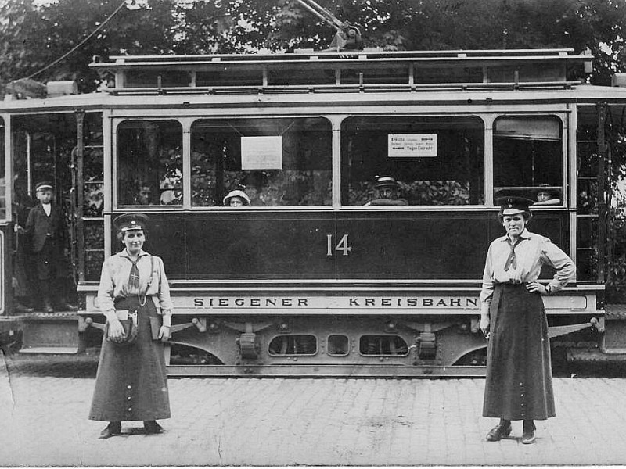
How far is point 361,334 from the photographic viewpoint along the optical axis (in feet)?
23.0

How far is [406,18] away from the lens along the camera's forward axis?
23.1 feet

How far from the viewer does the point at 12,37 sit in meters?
7.07

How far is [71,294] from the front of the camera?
7.35m

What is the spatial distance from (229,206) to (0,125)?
236 centimetres

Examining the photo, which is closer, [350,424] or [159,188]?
[350,424]

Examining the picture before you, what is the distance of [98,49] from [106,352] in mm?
3109

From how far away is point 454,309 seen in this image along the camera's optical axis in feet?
22.4

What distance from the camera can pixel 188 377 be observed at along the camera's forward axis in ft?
23.0

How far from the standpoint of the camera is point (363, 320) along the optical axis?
6.99 metres

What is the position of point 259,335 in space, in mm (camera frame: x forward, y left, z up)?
(7094, 484, -914)

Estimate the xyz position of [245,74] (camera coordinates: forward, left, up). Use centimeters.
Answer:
(715, 62, 145)

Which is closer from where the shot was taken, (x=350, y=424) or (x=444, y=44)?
(x=350, y=424)

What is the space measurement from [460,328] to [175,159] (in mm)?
2962

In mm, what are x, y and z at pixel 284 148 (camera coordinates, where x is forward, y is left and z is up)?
(6922, 251, 761)

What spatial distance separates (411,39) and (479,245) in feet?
6.52

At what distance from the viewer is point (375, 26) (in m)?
7.25

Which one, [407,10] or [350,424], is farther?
[407,10]

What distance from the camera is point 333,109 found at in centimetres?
692

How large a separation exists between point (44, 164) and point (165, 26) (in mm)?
1954

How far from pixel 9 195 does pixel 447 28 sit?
428 centimetres
